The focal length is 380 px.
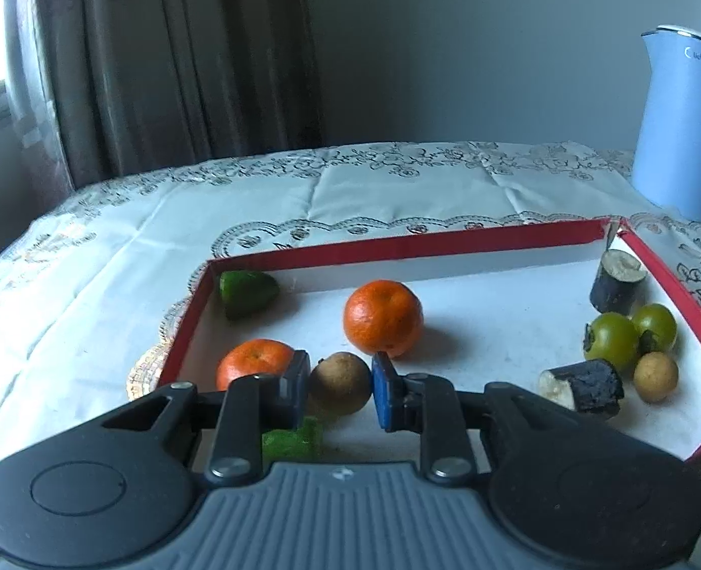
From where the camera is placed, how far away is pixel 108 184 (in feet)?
1.726

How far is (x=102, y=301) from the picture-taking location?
274 millimetres

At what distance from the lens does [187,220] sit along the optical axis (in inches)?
14.82

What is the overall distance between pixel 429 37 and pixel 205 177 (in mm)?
824

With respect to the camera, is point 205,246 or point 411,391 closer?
point 411,391

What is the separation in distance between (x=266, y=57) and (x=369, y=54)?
0.313 metres

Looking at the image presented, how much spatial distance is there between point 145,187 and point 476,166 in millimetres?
456

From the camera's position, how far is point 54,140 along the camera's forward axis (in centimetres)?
50.5

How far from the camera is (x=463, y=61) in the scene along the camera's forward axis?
2.985 feet

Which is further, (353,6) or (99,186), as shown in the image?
(353,6)

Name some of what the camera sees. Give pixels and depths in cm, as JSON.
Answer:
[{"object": "matching brown fruit", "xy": [655, 377], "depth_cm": 14.5}, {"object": "small brown fruit", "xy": [340, 383], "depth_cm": 12.6}, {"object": "red tray", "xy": [404, 247], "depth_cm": 25.0}]

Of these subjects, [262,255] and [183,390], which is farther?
[262,255]

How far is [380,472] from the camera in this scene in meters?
0.062

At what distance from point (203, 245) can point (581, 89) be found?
41.45 inches

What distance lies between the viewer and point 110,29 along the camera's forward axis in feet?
1.567

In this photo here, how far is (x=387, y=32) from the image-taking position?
93.4 cm

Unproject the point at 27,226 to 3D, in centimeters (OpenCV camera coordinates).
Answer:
(-69.6, -11.7, 58.1)

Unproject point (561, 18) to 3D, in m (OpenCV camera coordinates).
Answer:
(0.587, -0.719, 0.715)
